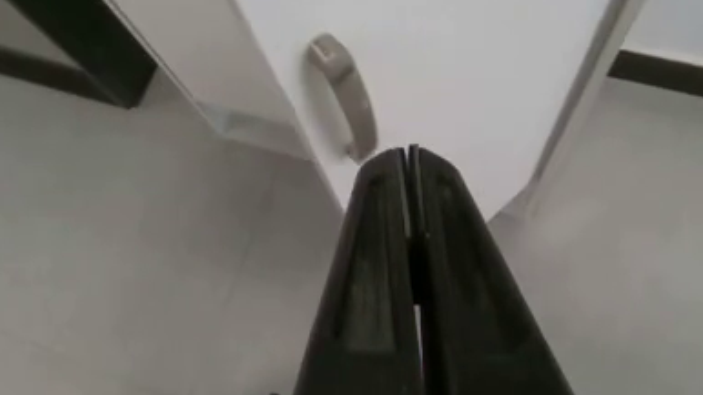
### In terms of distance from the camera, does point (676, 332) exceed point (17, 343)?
no

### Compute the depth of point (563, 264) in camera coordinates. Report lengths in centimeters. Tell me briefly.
Along the camera's viewing axis, point (563, 264) is 95.9 centimeters out.

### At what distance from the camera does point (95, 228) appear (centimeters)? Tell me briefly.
From the lens, point (95, 228) is about 110.8 centimeters away.

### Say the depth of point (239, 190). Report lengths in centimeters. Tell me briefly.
Judging by eye, point (239, 190) is 107.1 centimeters from the camera.

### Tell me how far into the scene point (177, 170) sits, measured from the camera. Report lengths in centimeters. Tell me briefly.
The range from the camera to point (177, 170) is 110.1 centimeters.

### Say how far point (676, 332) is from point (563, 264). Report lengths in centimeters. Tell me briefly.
Straight-line distance, point (676, 332) to point (563, 264): 19.5 centimeters.

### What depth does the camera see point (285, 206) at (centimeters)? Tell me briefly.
The depth of point (285, 206) is 104.8 centimeters.

